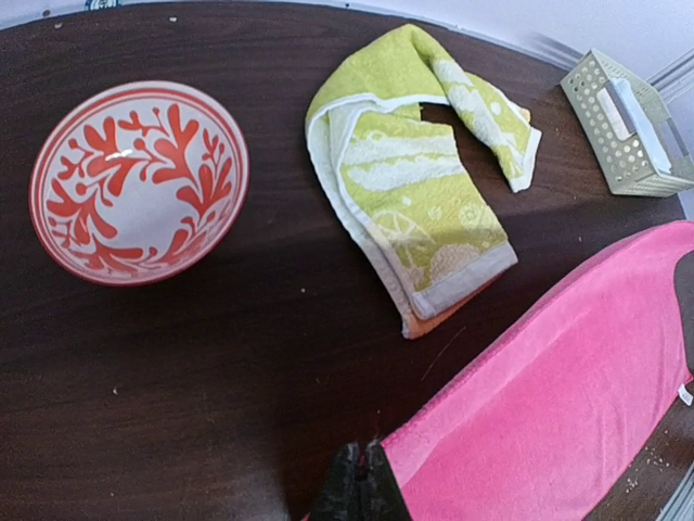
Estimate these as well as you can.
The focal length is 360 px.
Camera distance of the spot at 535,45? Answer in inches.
17.9 in.

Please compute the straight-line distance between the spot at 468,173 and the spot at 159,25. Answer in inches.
12.1 in.

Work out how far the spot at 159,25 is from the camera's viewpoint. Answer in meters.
0.237 m.

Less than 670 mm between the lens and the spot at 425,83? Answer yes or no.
Yes.

